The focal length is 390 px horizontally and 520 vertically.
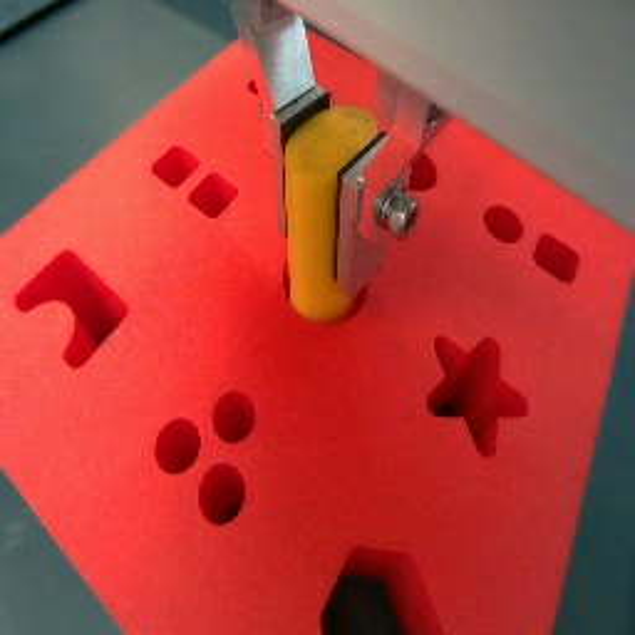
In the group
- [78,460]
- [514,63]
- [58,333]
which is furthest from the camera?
[58,333]

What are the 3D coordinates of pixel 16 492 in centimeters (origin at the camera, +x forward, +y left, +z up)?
(16.9, 13.0, -5.8)

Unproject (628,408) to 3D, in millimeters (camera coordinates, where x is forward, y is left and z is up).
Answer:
(199, -165, -35)

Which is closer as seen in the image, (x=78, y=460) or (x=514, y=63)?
(x=514, y=63)

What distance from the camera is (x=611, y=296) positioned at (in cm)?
16.4

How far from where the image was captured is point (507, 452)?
0.133 m

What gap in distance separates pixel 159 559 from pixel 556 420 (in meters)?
0.140

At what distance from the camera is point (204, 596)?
11.3cm

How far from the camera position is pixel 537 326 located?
15.6cm

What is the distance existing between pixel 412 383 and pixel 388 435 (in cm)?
1.9

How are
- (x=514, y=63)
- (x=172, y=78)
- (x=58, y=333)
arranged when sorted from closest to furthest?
(x=514, y=63) → (x=58, y=333) → (x=172, y=78)

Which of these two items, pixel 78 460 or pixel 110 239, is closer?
pixel 78 460

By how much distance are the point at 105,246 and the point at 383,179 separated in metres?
0.120

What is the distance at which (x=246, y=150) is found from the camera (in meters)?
0.188

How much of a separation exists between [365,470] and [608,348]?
0.349 feet

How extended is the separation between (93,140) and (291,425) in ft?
0.752

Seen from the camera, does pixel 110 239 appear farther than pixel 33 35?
No

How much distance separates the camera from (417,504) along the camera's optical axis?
125 mm

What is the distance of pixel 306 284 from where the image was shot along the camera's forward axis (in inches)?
5.75

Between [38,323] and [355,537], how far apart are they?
13.2 centimetres

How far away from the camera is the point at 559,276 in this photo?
0.182 meters

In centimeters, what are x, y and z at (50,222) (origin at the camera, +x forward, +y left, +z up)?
(16.6, 11.2, 3.1)

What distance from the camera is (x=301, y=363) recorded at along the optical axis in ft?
0.477
